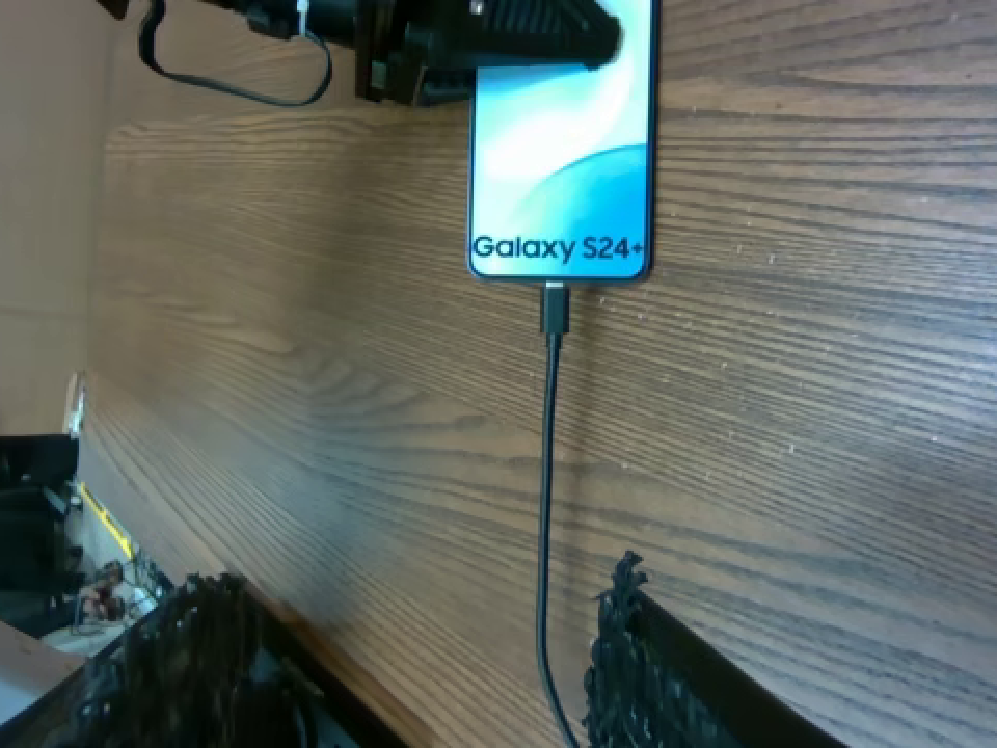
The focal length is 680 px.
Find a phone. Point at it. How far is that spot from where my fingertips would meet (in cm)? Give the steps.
Where the fingertips would meet: at (422, 618), depth ≈ 9.5 cm
Phone: at (561, 117), depth ≈ 29.4 cm
Ahead = object depth − fingertip depth = 29.4 − 9.5 = 19.9 cm
Right of the fingertips ≈ 6.0 cm
Down from the fingertips ≈ -14.6 cm
Straight-line distance = √(ahead² + right² + down²) = √(19.9² + 6.0² + (-14.6)²) = 25.4 cm
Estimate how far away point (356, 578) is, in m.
0.43
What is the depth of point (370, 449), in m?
0.42
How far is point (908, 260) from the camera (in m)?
0.22
